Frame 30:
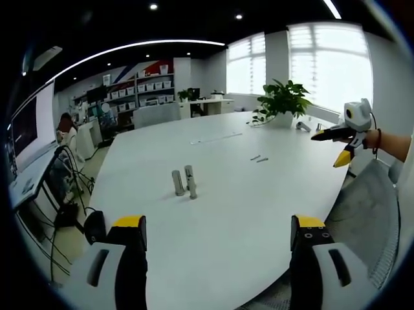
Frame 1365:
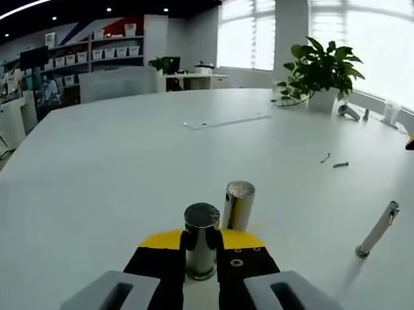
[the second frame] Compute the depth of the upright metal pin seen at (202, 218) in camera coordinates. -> Its depth is about 100 mm.
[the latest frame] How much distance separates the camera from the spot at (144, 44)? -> Around 4124 mm.
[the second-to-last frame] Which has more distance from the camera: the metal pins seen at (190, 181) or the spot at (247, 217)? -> the metal pins seen at (190, 181)
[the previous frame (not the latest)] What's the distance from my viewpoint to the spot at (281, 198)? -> Roughly 304 mm.
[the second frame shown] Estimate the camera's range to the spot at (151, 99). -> Roughly 749 mm.
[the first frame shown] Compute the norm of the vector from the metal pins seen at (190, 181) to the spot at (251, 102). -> About 3449 mm, straight-line.
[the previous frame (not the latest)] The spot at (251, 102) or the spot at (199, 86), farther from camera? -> The spot at (199, 86), I'd say.
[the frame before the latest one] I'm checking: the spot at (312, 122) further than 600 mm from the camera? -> yes
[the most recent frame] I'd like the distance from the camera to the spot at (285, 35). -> 2263 mm.
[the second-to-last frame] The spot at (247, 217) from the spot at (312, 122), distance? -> My estimate is 1439 mm.
